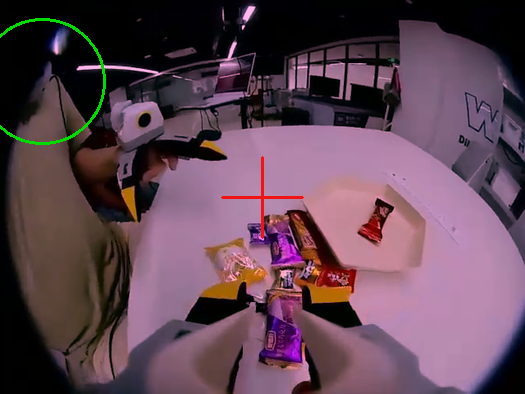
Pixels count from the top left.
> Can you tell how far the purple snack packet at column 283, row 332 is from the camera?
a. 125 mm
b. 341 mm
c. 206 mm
a
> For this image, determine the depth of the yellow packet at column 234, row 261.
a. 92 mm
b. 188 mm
b
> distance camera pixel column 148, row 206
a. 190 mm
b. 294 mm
b
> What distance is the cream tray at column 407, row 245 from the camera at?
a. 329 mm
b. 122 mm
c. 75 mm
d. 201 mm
d
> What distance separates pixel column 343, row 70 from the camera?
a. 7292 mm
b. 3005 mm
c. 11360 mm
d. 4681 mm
b
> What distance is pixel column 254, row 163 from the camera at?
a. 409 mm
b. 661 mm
a
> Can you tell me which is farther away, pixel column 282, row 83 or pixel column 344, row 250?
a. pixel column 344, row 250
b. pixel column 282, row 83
b
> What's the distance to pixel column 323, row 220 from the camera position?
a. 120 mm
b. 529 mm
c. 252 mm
c
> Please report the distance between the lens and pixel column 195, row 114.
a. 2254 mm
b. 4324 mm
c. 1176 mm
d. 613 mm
b
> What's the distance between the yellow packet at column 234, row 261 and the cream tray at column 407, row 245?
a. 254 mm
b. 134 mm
a
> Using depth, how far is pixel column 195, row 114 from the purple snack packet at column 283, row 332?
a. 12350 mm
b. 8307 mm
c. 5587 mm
c
